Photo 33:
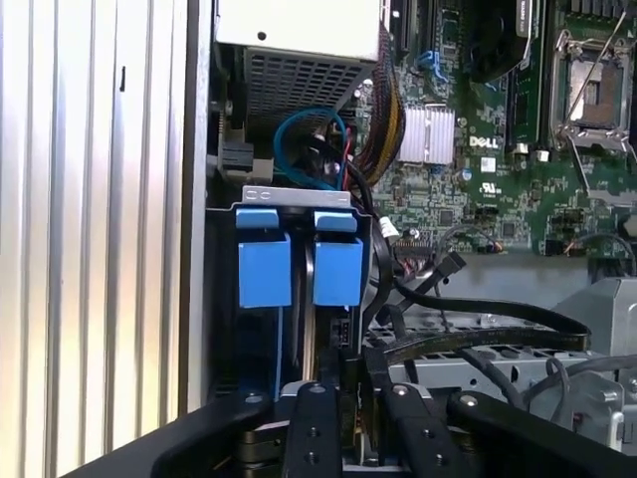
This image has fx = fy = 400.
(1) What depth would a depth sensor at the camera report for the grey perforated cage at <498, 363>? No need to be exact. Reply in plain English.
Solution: Measured from the camera, the grey perforated cage at <498, 363> is 24 centimeters away.
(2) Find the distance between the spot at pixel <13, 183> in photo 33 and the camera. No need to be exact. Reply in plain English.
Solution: The spot at pixel <13, 183> in photo 33 appears at a camera distance of 28 centimeters.
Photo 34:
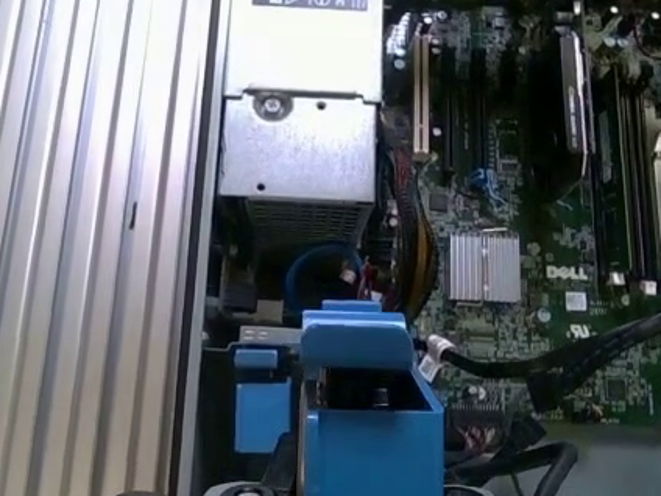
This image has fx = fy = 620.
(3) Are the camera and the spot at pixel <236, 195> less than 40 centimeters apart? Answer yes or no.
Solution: Yes
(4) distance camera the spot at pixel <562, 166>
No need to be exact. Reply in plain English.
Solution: The camera sees the spot at pixel <562, 166> at a depth of 35 centimeters.
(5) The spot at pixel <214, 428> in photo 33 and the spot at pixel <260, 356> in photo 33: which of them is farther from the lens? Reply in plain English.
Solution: In terms of distance to the camera, between the spot at pixel <214, 428> in photo 33 and the spot at pixel <260, 356> in photo 33 the larger belongs to the spot at pixel <260, 356> in photo 33.
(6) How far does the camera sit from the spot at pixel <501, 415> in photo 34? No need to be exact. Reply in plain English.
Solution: The estimated depth of the spot at pixel <501, 415> in photo 34 from the camera is 37 centimeters.
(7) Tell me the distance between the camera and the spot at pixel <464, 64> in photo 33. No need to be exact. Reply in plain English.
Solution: Judging by eye, the spot at pixel <464, 64> in photo 33 is 31 centimeters from the camera.
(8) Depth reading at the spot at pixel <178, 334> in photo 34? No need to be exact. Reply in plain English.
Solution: The camera is separated from the spot at pixel <178, 334> in photo 34 by 39 centimeters.
